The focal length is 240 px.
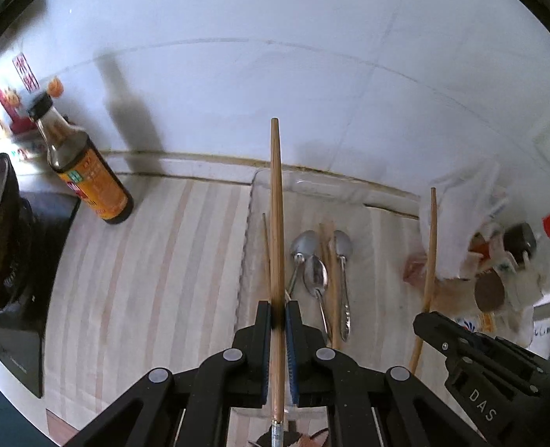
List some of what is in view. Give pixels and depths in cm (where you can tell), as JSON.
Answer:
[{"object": "clear plastic tray", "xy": [258, 182]}, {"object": "soy sauce bottle", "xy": [86, 175], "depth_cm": 21.7}, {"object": "long wooden chopstick", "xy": [277, 222], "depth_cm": 12.7}]

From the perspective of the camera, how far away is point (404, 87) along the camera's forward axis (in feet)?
0.611

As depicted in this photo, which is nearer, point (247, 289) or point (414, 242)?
point (247, 289)

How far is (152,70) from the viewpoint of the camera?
7.82 inches

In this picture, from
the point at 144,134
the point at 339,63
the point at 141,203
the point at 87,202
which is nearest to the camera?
the point at 339,63

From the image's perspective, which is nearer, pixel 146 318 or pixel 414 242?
pixel 146 318

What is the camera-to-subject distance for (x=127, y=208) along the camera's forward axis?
1.047ft

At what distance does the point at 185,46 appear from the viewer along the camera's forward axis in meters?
0.176

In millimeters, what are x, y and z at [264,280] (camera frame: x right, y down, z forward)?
(-13, 74, 311)

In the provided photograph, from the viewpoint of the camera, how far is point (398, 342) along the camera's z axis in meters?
0.285

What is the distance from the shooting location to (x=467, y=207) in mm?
227

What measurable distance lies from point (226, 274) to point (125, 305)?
15.6cm

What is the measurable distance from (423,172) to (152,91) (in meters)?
0.370

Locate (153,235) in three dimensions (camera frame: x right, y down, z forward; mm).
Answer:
(-179, 15, 322)

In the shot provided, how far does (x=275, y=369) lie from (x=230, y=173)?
0.296m

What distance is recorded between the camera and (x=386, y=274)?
327 millimetres

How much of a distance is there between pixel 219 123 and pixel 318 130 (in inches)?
4.75

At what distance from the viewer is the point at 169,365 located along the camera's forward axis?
249 millimetres
